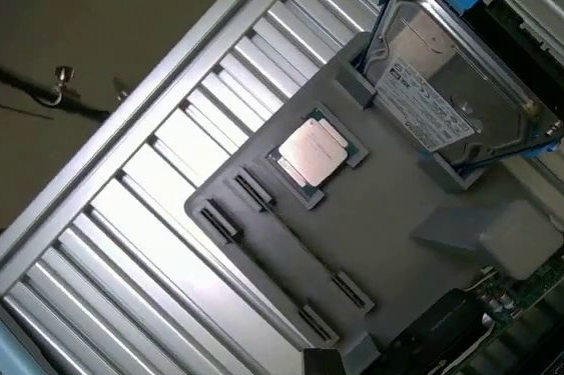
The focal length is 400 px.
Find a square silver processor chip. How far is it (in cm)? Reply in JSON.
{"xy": [314, 150], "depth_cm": 30.0}
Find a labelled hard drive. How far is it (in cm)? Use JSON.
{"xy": [458, 102], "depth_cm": 20.5}
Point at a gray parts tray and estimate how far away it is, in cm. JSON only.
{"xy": [329, 252], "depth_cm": 31.2}
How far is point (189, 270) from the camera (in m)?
0.327
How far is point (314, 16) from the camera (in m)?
0.323
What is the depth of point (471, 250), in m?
0.197
